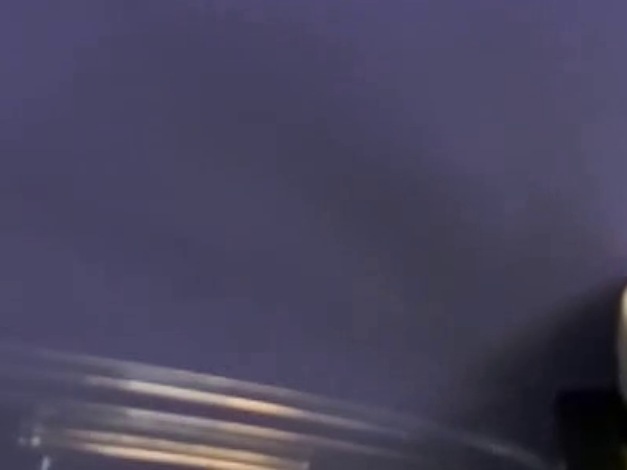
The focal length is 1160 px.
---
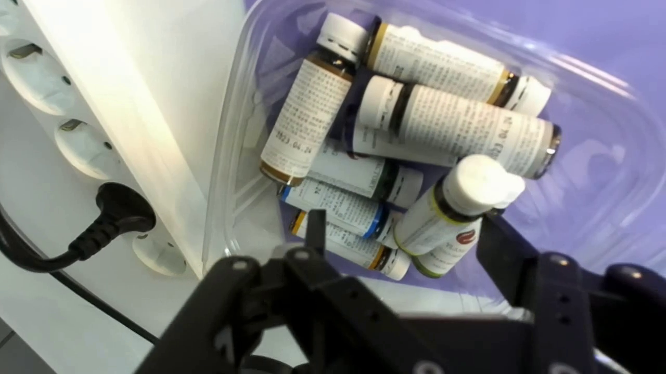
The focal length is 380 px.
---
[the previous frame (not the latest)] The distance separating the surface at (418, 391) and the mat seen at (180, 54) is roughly 2.5 inches.
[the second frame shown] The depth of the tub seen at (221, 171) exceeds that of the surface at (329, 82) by 3.6 inches.
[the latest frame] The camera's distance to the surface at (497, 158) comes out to 5.9 inches.
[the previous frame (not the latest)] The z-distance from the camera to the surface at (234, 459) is 7.6 inches.
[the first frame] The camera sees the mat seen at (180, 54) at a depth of 6.2 inches.
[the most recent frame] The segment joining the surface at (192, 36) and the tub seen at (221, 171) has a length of 3.4 inches.
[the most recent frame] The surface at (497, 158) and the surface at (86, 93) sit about 7.8 inches from each other.
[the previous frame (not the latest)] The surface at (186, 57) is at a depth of 6.2 inches.
